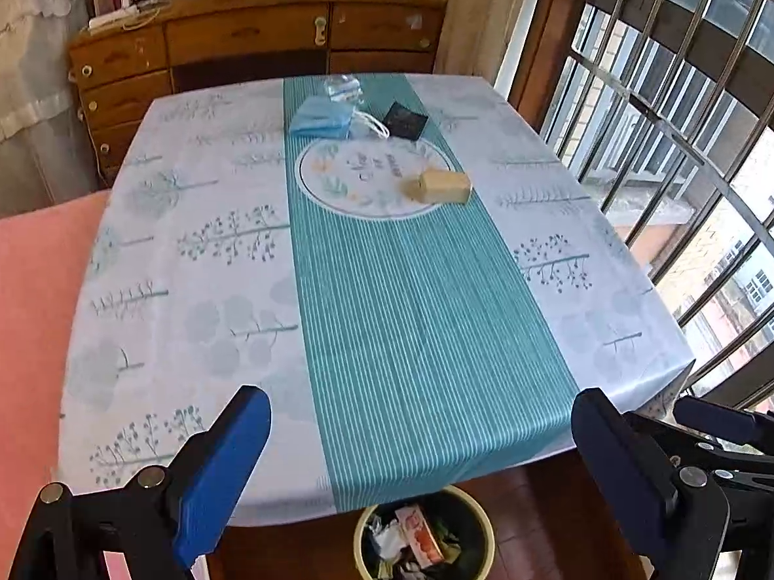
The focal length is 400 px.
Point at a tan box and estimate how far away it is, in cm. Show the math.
Position in the image: (441, 186)
Edges: (418, 185), (471, 187)
Span in the image = sqrt((471 - 418)**2 + (187 - 185)**2) = 53 px
Real span ~ 6.2 cm
Distance = focal length * real span / span in the image = 400 * 6.2 / 53 = 46.8 cm
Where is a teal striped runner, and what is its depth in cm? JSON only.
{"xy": [417, 309], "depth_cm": 37.7}
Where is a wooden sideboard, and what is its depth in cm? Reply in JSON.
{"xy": [260, 34], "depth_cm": 93.1}
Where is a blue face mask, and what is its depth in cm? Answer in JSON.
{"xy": [322, 120], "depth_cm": 50.6}
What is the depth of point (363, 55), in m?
1.085
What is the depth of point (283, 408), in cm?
29.7
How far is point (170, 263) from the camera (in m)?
0.362
